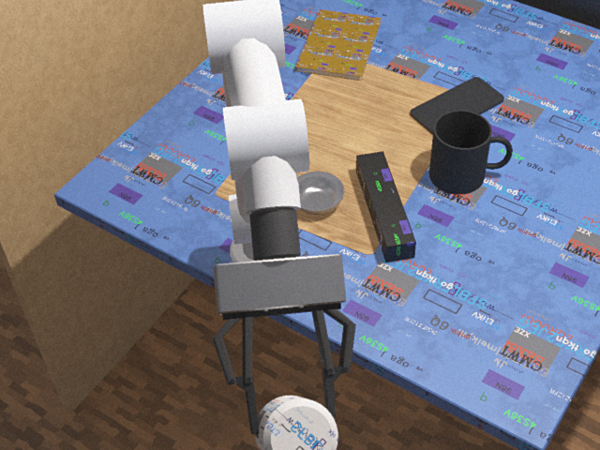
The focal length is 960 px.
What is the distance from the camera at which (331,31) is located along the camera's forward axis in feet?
5.84

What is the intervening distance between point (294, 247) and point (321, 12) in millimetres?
1010

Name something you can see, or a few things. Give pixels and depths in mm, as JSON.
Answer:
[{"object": "box", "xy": [385, 207], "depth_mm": 1446}, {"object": "bowl", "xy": [320, 192], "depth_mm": 1517}, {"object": "mug", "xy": [463, 163], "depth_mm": 1460}, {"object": "book", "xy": [338, 45], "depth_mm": 1753}]

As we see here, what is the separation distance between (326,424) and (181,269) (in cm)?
64.6

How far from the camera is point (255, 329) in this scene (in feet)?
7.85

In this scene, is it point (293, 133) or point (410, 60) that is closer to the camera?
point (293, 133)

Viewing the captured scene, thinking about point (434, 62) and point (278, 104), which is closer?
point (278, 104)

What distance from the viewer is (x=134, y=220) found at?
1496 millimetres

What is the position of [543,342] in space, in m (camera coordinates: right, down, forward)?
(0.338, 0.163, 1.322)

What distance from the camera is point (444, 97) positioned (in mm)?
1653

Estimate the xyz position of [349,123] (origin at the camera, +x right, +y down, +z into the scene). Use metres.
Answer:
(0.084, -0.173, 1.628)

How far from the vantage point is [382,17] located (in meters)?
1.82

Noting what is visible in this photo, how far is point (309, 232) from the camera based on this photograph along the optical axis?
1.47 meters

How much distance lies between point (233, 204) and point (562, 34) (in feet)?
2.64

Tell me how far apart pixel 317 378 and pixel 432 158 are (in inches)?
36.88

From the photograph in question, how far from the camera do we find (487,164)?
151.4 cm

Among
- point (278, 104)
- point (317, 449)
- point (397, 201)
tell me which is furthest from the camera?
point (397, 201)

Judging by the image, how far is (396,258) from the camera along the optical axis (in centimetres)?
141.9
